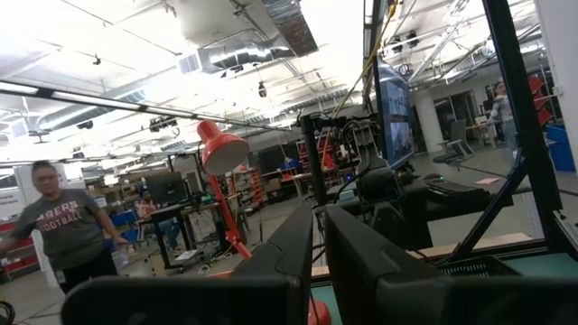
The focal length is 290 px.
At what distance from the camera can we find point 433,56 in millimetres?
4865

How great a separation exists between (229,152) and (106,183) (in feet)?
17.83

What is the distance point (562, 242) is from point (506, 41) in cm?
47.9

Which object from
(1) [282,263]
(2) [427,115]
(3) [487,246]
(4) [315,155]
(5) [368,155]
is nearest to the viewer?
(1) [282,263]

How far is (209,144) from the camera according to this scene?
736 millimetres

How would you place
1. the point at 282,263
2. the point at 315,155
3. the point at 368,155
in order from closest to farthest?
the point at 282,263, the point at 368,155, the point at 315,155

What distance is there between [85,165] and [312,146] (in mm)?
5452

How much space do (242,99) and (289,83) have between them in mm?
914

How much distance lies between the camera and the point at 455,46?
4834 millimetres

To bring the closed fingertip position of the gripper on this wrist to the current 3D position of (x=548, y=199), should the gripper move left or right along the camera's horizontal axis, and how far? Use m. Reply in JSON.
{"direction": "right", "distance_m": 0.578}

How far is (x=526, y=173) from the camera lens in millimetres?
668

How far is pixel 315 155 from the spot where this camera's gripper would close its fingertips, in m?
1.06

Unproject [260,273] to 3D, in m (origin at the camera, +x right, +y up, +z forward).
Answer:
(-0.006, -0.021, 0.058)

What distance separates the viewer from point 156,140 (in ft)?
17.68

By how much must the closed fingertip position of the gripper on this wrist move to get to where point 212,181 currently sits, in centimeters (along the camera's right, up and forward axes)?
(-21.6, -2.2, 65.3)

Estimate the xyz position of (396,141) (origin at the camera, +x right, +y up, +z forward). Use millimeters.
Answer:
(464, 106, 1289)

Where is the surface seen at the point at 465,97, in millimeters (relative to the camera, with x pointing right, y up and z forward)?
(2816, 1107, 4699)

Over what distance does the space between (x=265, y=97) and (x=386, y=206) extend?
198.59 inches

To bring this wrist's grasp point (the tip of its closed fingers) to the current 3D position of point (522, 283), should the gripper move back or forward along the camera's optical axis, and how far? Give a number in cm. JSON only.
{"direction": "back", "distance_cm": 7.5}

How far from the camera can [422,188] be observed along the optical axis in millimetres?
1250

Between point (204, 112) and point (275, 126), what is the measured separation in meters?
1.33

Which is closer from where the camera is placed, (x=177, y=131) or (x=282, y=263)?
(x=282, y=263)

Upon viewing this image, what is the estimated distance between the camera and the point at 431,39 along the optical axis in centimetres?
489.0

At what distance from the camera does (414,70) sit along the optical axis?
496.4cm

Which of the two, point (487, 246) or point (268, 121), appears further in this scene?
point (268, 121)

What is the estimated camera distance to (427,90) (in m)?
4.79
